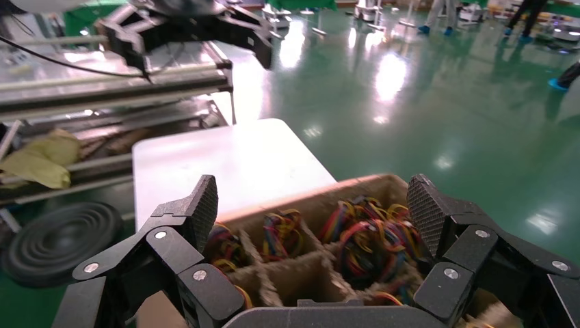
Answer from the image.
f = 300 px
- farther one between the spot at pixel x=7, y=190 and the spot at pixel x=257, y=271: the spot at pixel x=7, y=190
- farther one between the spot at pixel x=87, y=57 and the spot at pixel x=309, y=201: the spot at pixel x=87, y=57
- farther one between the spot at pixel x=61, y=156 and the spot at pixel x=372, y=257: the spot at pixel x=61, y=156
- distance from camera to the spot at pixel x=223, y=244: 408 mm
